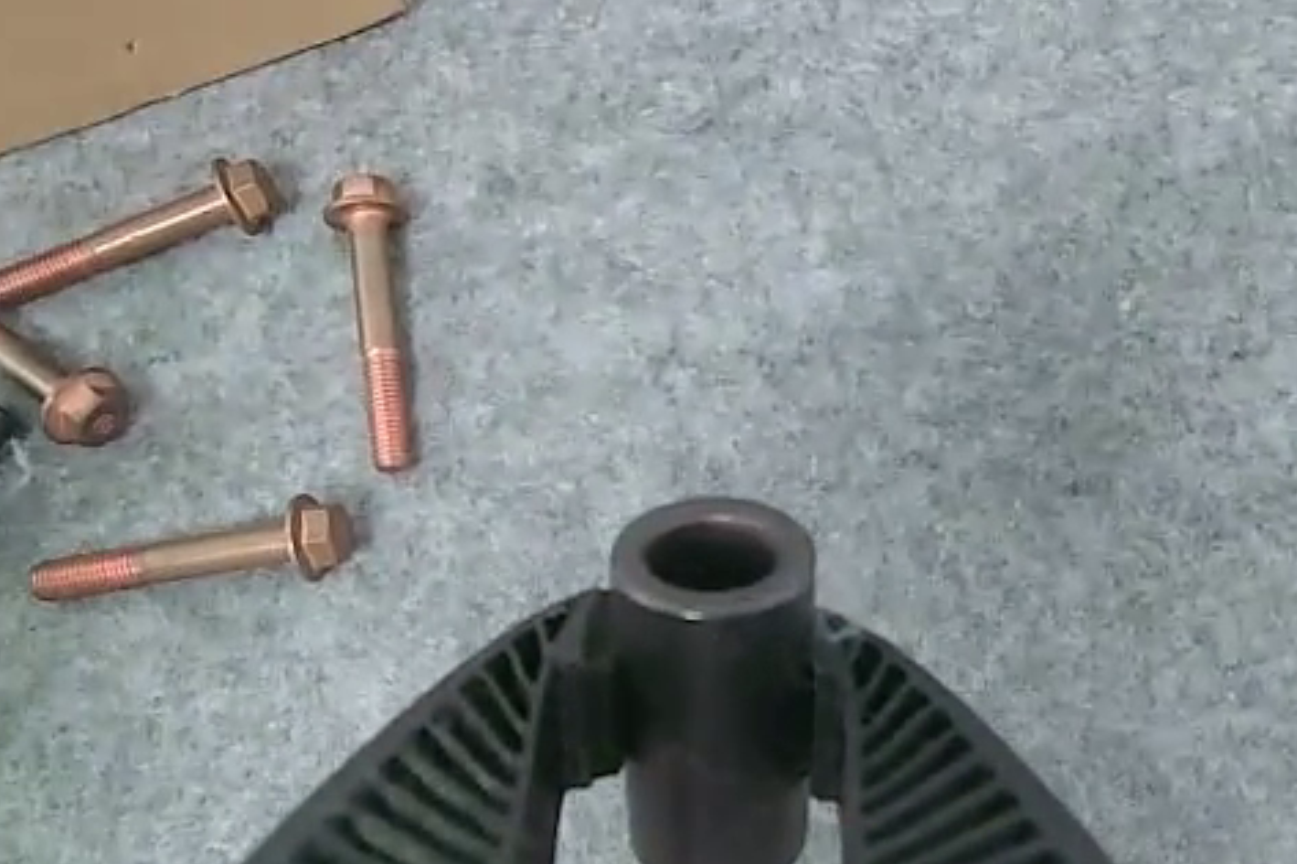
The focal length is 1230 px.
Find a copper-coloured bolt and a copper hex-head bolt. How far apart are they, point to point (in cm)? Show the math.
Copper-coloured bolt: at (242, 198), depth ≈ 30.9 cm
Copper hex-head bolt: at (316, 536), depth ≈ 28.3 cm
Difference across the image ≈ 8.7 cm
Depth difference = 30.9 - 28.3 = 2.6 cm
Straight-line distance = sqrt(difference across the image^2 + depth difference^2) = sqrt(8.7^2 + 2.6^2) = 9.1 cm
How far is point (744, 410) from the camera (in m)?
0.31
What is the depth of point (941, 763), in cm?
10.8
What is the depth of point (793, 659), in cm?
12.1
